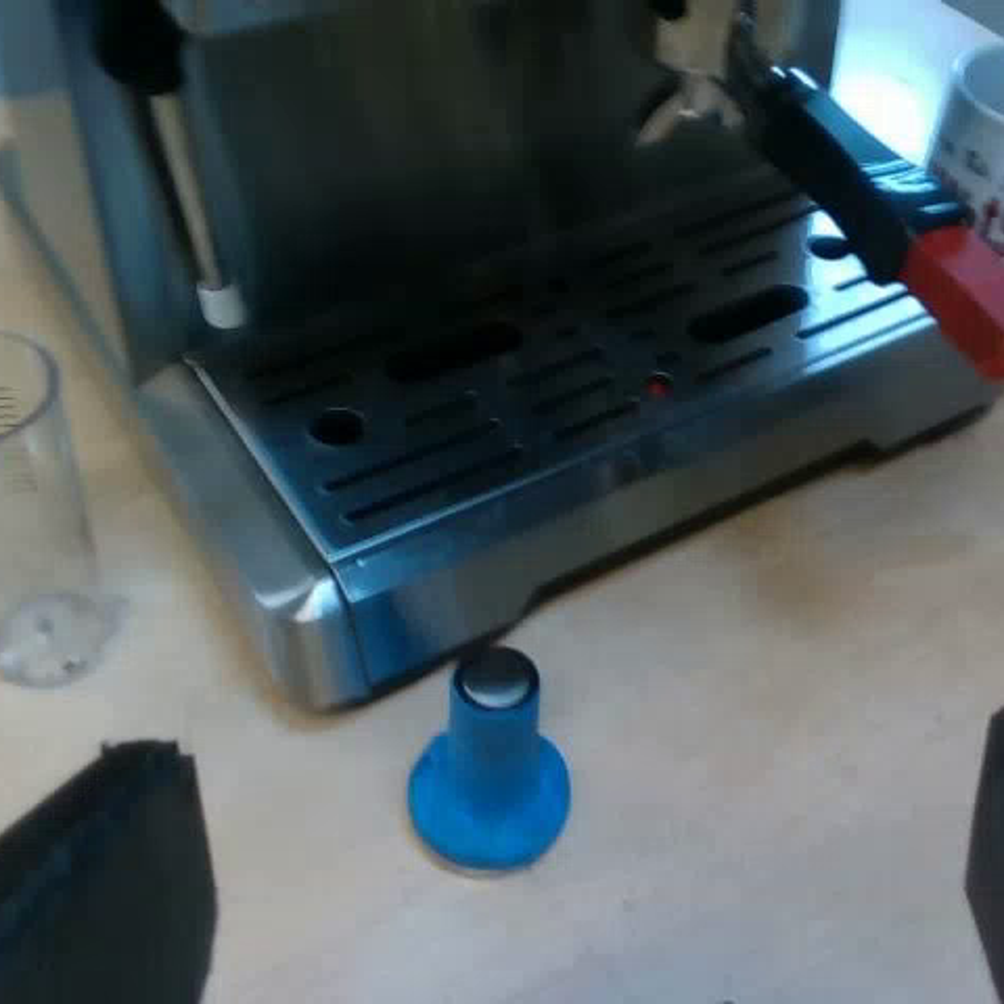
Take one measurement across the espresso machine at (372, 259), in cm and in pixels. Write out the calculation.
Real size ~ 32.2 cm
Endpoints: (114, 381), (833, 42)
Size in pixels = sqrt((833 - 114)**2 + (381 - 42)**2) = 795 px
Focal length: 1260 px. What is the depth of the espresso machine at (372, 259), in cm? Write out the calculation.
Distance = focal length * real size / size in pixels = 1260 * 32.2 / 795 = 51.0 cm
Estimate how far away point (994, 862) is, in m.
0.12
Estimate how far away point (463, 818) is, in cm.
37.8
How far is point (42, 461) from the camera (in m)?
0.36
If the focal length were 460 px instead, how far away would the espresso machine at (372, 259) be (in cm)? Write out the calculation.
Distance = focal length * real size / size in pixels = 460 * 32.2 / 795 = 18.6 cm
